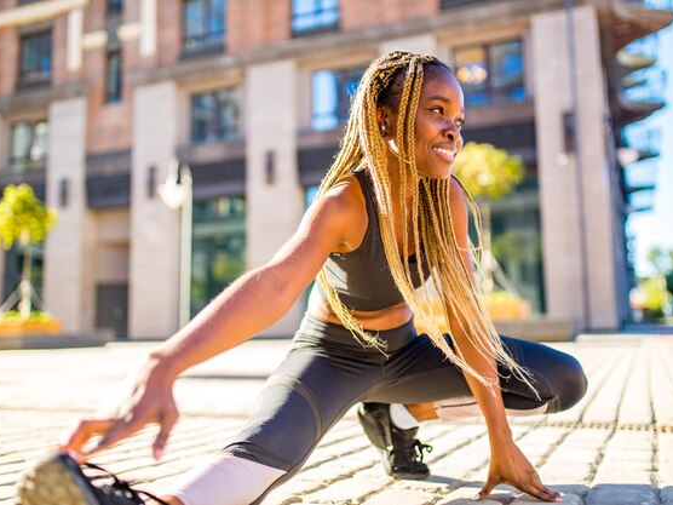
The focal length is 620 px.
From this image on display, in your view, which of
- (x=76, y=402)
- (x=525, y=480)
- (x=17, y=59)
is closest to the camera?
(x=525, y=480)

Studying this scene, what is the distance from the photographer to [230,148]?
23.4 metres

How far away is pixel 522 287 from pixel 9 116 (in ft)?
75.7

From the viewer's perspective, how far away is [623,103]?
28.9 metres

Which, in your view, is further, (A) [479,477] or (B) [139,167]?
(B) [139,167]

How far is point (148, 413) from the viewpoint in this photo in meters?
1.14

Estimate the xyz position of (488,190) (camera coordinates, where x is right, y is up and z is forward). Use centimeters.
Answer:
(375, 153, 1525)

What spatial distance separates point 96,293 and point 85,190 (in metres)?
4.27

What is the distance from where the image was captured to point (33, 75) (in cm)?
2784

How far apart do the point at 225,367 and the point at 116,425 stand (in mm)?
8328

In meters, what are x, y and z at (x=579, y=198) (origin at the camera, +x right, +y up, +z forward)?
(7.40, 1.66, 18.80)

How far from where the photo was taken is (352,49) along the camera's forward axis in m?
21.8

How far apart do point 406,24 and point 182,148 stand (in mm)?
9607

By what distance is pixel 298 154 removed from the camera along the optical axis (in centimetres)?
2242

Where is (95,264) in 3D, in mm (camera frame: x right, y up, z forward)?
(-10049, -504, 25814)

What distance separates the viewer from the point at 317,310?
2413mm

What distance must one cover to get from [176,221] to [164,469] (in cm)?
2149

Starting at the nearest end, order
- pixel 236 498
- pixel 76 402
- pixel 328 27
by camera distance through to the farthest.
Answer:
pixel 236 498 < pixel 76 402 < pixel 328 27

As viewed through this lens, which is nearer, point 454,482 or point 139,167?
point 454,482

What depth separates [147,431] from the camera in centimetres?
422

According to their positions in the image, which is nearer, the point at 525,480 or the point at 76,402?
the point at 525,480

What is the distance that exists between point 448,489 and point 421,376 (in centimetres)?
46

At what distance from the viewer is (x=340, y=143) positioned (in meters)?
2.47
